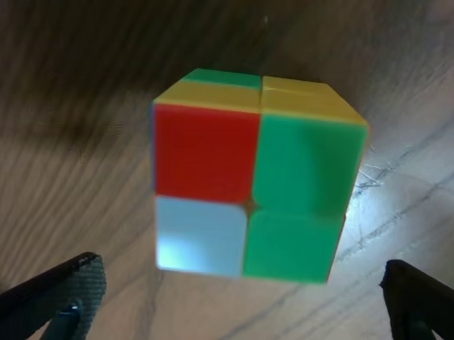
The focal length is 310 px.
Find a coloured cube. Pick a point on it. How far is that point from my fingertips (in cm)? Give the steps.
Where the fingertips would meet: pixel (240, 281), depth ≈ 9.5 cm
Coloured cube: pixel (259, 138), depth ≈ 7.0 cm
Ahead = object depth − fingertip depth = 7.0 − 9.5 = -2.5 cm
Right of the fingertips ≈ 0.4 cm
Down from the fingertips ≈ -4.2 cm
Straight-line distance = √(ahead² + right² + down²) = √((-2.5)² + 0.4² + (-4.2)²) = 4.9 cm
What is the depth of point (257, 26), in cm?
10.6
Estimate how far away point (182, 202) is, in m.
0.078
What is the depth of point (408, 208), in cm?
13.2
